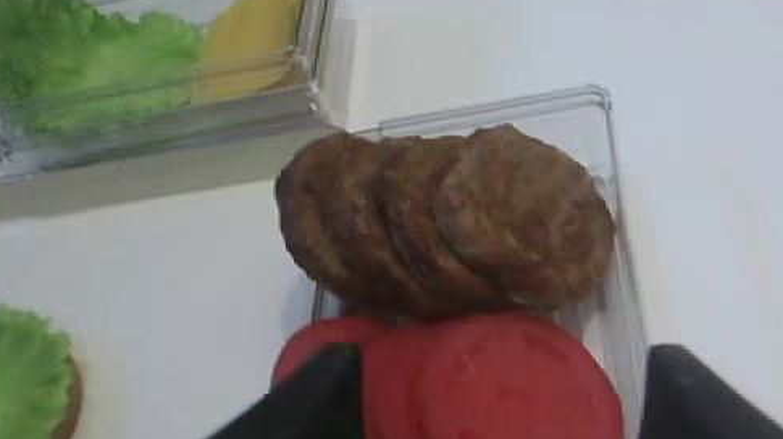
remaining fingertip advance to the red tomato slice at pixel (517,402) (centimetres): 15.4
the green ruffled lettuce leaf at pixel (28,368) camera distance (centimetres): 37.3
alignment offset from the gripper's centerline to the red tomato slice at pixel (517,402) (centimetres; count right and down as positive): [0.6, 10.2]
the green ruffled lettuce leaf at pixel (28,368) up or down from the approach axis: down
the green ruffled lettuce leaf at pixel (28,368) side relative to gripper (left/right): left
